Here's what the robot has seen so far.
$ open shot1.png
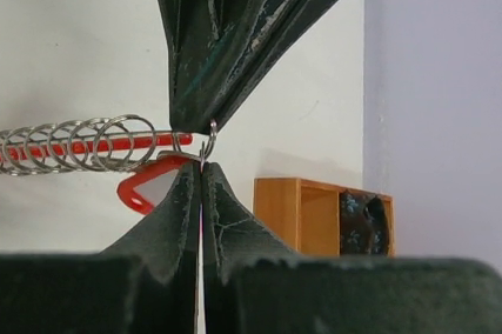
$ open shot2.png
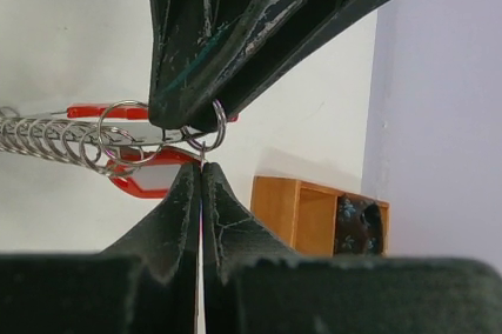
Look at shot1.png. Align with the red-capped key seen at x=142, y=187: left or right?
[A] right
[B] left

B

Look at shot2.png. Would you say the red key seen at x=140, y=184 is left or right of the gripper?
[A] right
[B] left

B

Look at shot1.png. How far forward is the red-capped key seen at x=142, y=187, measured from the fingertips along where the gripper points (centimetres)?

0.7 centimetres

